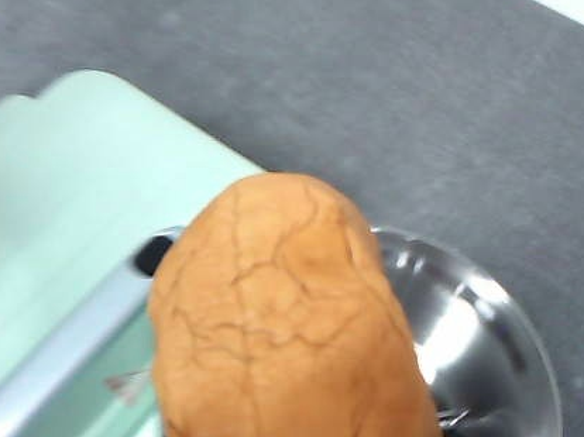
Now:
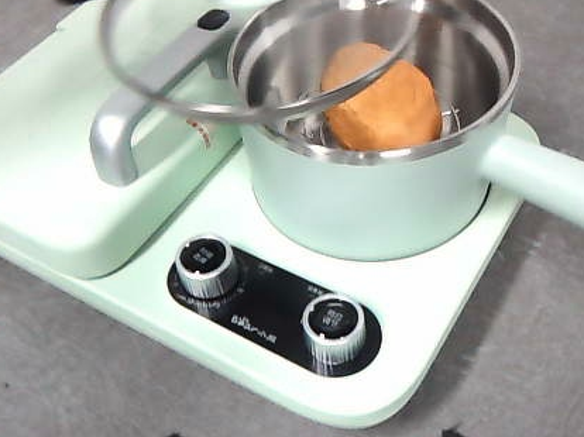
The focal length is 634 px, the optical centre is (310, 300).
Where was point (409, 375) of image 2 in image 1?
out of view
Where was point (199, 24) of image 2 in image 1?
[134, 262]
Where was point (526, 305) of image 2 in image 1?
out of view
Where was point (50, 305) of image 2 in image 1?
out of view
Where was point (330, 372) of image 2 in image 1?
out of view
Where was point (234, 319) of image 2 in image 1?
out of view
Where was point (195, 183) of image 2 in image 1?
out of view
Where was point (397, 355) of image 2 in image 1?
out of view
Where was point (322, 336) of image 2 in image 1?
out of view
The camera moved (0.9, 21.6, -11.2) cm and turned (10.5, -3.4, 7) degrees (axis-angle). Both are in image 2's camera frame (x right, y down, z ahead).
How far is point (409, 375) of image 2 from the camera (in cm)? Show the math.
Same point in image 1: out of view, so can't triangulate
Depth by eye ~ 33.4 cm
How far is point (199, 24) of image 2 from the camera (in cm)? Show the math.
Same point in image 1: (134, 262)
Lens distortion: small
With the camera's turn undone = (134, 262) rotated by (-10.5, 3.4, -7) degrees = (176, 398)
Parallax in y = 398 - 24 = 374 px
Pixels from centre = 398 - 300 = 98 px
Depth = (focal length * move down - pixels from centre * move ahead) / parallax = (634 * 21.6 - 98 * (-11.2)) / 374 = (13694.4 - (-1097.6)) / 374 = 14792 / 374 = 39.6 cm
